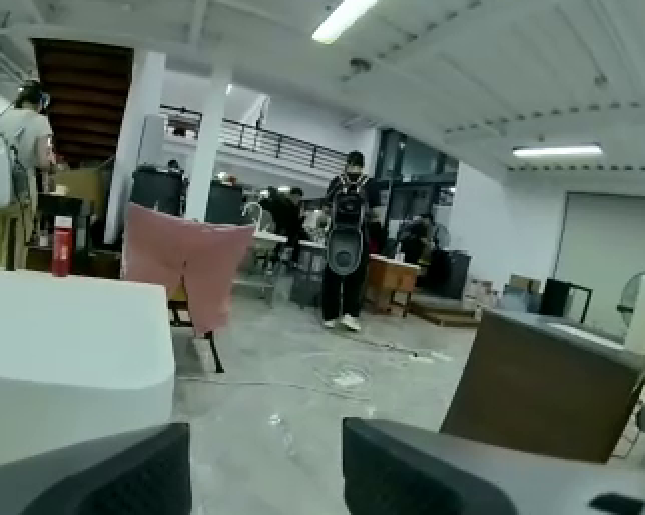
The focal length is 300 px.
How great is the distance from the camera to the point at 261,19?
248.2 centimetres

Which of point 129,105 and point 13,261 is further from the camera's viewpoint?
point 129,105

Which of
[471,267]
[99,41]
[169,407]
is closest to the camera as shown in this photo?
[169,407]

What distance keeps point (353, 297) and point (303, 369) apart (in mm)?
1339

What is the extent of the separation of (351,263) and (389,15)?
7.390 ft

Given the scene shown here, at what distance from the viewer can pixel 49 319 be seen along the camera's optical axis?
49.8cm

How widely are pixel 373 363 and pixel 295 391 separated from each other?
87.1 centimetres

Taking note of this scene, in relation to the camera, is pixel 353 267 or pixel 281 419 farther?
pixel 353 267

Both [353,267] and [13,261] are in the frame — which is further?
[353,267]

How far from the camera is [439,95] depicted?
3397mm

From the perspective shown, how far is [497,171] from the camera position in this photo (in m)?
5.363

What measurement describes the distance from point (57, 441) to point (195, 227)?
995 millimetres

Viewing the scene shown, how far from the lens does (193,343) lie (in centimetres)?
182.7

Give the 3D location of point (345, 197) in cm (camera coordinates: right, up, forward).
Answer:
(22.9, 58.5, 294.5)

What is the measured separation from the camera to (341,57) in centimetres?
305.9

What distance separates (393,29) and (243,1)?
135.3 centimetres

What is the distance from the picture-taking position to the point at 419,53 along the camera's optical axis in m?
2.482

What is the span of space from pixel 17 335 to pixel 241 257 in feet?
3.641

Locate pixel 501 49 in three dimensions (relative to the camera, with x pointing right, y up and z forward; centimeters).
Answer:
(167.3, 187.3, 233.5)

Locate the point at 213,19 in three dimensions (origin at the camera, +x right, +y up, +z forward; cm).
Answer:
(-97.8, 241.1, 246.4)

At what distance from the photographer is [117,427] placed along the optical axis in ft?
1.226

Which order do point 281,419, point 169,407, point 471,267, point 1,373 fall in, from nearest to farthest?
point 1,373, point 169,407, point 281,419, point 471,267

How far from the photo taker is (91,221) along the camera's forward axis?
251.1cm
